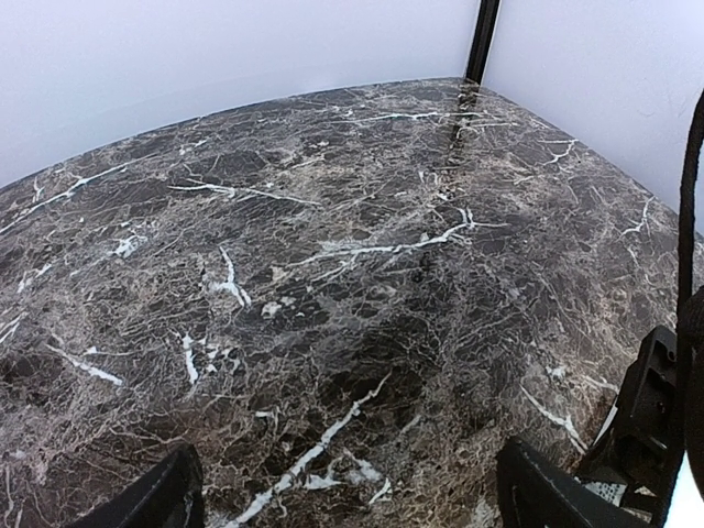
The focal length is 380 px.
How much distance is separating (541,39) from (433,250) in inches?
24.40

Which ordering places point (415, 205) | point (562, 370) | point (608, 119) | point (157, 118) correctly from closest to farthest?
1. point (562, 370)
2. point (415, 205)
3. point (157, 118)
4. point (608, 119)

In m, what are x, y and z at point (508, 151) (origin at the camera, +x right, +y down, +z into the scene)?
(0.237, -0.163, 0.488)

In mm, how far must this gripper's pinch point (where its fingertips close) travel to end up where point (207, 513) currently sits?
141

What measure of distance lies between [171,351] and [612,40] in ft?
2.63

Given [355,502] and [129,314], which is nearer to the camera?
[355,502]

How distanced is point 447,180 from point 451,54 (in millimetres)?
491

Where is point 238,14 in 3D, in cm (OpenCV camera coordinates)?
(-15.3, -36.8, 45.5)

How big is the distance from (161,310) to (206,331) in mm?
44

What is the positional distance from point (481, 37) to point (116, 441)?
932 mm

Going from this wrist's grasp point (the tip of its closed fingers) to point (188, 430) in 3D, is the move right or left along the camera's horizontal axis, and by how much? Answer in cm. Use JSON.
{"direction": "left", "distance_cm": 9.8}

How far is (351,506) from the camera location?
0.18m

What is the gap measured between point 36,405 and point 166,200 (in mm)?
238

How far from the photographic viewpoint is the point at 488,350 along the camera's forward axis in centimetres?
26.1

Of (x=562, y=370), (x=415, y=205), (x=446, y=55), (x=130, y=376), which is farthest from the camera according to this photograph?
(x=446, y=55)

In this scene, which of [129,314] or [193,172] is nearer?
[129,314]

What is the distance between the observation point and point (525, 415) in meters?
0.23

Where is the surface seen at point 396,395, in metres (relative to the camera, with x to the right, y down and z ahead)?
(0.035, 0.084, 0.234)

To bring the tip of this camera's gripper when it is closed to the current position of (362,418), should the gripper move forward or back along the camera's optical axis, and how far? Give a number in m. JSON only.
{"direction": "forward", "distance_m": 0.130}

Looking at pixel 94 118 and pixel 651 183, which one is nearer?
pixel 94 118

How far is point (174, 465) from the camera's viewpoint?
7.7 cm

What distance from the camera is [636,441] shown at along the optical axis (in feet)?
0.39

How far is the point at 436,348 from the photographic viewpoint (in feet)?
0.86

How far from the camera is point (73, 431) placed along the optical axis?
19.1 cm

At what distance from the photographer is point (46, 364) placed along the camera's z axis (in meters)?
0.22

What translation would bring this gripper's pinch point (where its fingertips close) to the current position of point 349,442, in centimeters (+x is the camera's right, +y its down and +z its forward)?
(0.1, 5.2, 11.8)

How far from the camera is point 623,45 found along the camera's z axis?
18.17 inches
